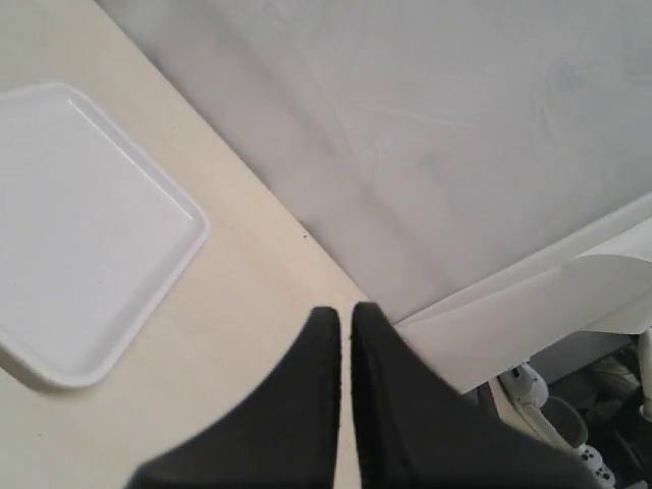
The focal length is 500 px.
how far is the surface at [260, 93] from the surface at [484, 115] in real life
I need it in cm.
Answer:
About 28.3 centimeters
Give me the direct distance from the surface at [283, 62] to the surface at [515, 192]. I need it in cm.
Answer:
About 33.8 centimeters
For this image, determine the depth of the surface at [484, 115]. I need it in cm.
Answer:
About 61.4 centimeters
